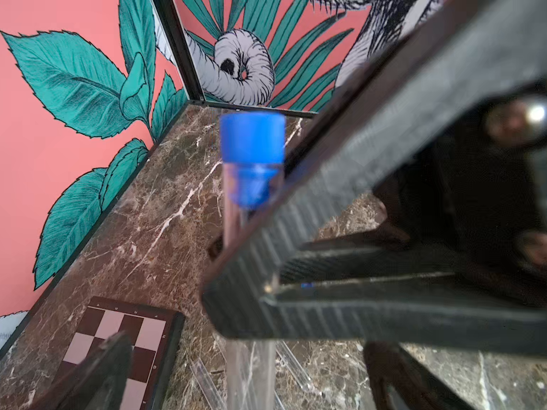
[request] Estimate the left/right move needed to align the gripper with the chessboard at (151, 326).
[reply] 4.8 inches to the left
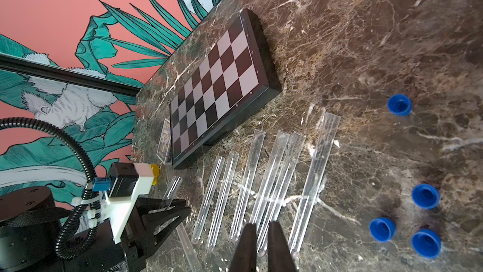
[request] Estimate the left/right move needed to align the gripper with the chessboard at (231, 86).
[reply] 1.8 inches to the left
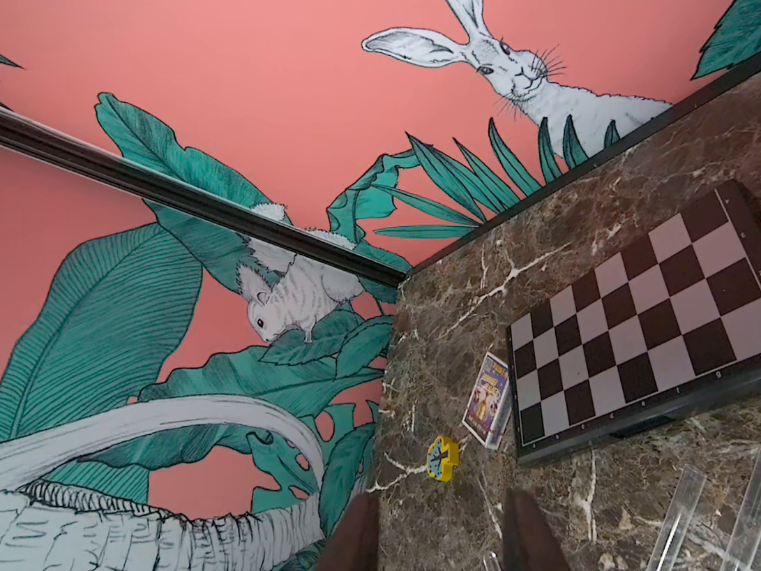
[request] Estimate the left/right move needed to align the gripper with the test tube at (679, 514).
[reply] 7.0 inches to the right
